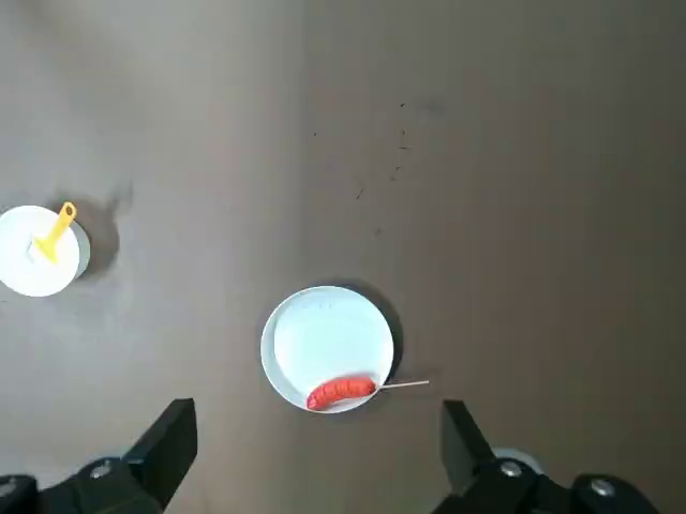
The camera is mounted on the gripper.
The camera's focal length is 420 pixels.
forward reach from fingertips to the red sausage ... 39.7 centimeters.
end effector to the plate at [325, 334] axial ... 42.0 centimeters.
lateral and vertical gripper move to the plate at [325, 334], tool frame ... 2.0 centimeters to the left, 10.1 centimeters down.
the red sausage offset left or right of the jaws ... 1.0 centimeters to the right.
